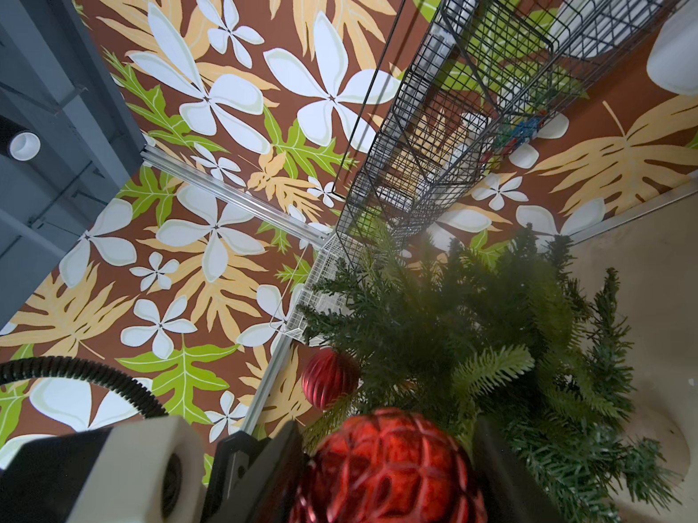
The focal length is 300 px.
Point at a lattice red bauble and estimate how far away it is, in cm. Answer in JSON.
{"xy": [389, 476], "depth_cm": 7.1}
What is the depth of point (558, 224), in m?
0.588
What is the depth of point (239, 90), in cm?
54.3
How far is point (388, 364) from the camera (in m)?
0.248
